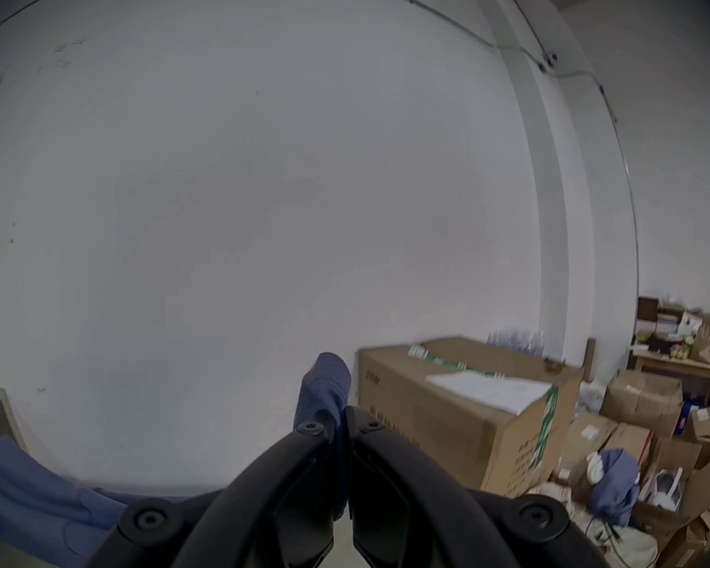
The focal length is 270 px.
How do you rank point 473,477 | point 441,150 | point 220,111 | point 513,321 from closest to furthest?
point 473,477 → point 220,111 → point 441,150 → point 513,321

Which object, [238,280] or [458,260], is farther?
[458,260]

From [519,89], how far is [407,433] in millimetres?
2127

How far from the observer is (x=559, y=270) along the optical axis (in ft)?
4.361

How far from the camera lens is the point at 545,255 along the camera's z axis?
140.3cm

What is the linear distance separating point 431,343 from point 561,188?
129.0cm

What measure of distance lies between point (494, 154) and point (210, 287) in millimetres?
1465

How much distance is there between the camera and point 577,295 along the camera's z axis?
1.319 meters

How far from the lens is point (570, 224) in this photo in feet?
4.153

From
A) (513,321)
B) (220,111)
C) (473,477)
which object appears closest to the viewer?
(473,477)

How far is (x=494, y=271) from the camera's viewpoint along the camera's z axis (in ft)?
3.995

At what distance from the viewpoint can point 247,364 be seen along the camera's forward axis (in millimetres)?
784

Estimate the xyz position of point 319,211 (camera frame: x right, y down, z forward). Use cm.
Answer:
(-11.8, -24.2, 86.4)

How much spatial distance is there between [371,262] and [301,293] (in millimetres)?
274

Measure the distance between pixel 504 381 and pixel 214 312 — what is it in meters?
0.849

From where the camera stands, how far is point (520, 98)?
1.326m

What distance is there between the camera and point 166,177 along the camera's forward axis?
63.8 centimetres

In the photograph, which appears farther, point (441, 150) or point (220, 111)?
point (441, 150)

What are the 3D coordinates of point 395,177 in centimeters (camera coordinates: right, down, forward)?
(15.7, -41.4, 97.8)

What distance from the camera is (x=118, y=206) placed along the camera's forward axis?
0.572 metres

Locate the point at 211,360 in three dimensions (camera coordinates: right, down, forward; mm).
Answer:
(-446, 235, 731)

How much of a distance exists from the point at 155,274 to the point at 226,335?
0.291 m

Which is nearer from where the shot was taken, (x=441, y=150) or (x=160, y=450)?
(x=160, y=450)
